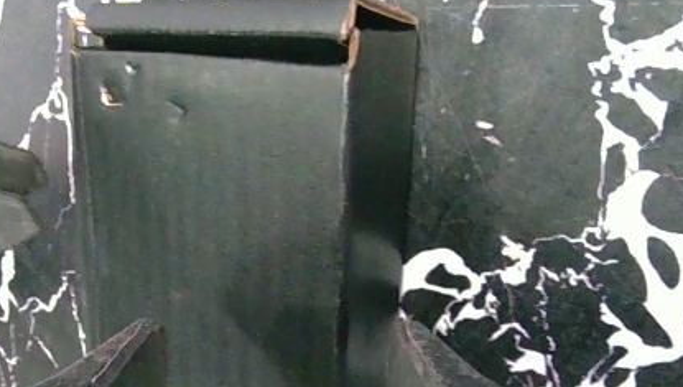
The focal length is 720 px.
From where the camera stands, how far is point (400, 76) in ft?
0.491

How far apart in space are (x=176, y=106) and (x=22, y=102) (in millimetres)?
122

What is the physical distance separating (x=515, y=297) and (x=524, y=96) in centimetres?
4.1

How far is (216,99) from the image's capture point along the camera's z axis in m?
0.152

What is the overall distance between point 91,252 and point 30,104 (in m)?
0.089

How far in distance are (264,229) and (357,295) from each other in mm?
24

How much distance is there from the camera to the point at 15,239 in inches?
8.26

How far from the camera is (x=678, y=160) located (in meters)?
0.128

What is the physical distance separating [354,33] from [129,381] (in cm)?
7.4

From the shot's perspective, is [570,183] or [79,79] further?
[79,79]

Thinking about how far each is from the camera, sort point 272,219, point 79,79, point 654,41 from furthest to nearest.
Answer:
point 79,79 → point 272,219 → point 654,41

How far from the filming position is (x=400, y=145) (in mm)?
154

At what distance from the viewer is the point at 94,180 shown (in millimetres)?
179

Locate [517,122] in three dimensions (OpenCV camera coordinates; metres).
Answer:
(0.035, -0.014, 0.144)

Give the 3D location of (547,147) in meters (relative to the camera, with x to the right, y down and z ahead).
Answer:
(0.040, -0.009, 0.142)

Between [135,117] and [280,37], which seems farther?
[135,117]

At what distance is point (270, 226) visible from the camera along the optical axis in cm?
15.0

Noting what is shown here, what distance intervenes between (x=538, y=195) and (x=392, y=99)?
0.115ft

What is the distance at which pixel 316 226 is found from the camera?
14.3 cm

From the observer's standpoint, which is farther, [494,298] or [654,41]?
[494,298]

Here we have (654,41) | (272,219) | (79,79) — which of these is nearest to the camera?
(654,41)

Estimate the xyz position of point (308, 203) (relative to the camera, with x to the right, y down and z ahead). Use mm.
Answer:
(-7, 2, 143)

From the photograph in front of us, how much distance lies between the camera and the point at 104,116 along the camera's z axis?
0.563 ft
